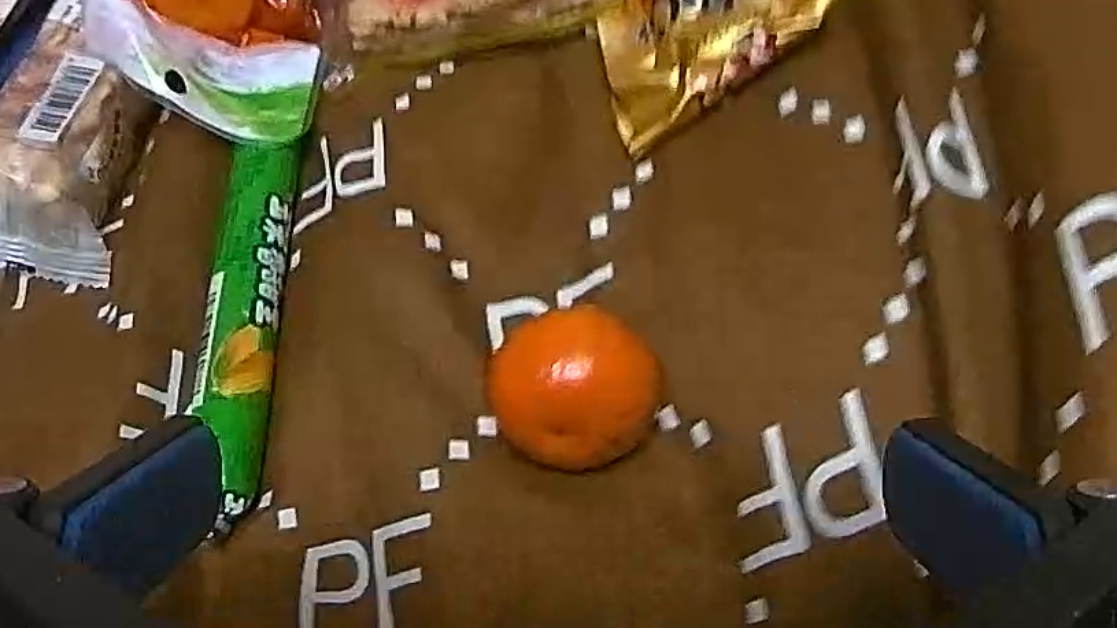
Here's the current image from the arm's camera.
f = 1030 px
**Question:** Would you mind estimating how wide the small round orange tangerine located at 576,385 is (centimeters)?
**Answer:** 3.4 cm

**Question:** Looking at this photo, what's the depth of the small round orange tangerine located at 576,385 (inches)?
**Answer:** 7.6 in

